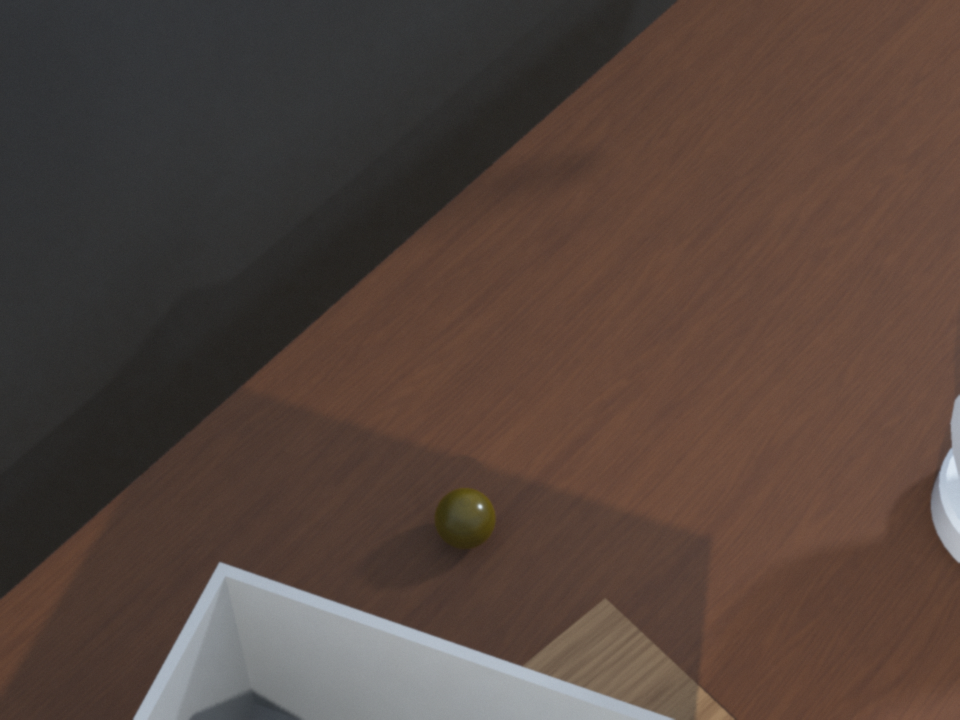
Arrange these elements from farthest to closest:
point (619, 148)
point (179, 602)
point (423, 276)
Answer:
point (619, 148), point (423, 276), point (179, 602)

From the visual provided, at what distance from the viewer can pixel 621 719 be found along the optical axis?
3.054ft

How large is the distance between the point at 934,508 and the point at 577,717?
1.238 ft

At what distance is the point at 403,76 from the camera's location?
158.8cm

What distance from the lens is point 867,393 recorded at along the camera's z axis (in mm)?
1273

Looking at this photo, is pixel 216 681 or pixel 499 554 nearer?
pixel 216 681

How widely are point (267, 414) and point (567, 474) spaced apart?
229 mm

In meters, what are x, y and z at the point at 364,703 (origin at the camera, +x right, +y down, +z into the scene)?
(-0.072, 0.213, 1.044)

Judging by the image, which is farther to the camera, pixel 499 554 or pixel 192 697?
pixel 499 554

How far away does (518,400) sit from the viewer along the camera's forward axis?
1268 millimetres

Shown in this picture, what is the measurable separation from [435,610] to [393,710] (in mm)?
133

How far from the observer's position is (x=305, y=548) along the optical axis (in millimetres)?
1189

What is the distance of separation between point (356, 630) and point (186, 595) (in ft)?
0.779

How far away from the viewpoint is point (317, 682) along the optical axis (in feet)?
3.431

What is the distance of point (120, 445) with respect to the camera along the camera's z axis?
5.021ft

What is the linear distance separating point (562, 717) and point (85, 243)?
0.600 m

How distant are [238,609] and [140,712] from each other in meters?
0.102

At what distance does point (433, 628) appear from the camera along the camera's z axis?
115.1 cm

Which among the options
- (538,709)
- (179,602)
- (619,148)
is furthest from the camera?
(619,148)

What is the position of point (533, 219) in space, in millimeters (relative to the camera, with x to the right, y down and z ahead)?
(44, -115, 1379)

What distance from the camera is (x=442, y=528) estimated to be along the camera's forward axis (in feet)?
3.823

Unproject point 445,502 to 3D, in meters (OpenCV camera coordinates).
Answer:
(-0.024, 0.099, 1.168)
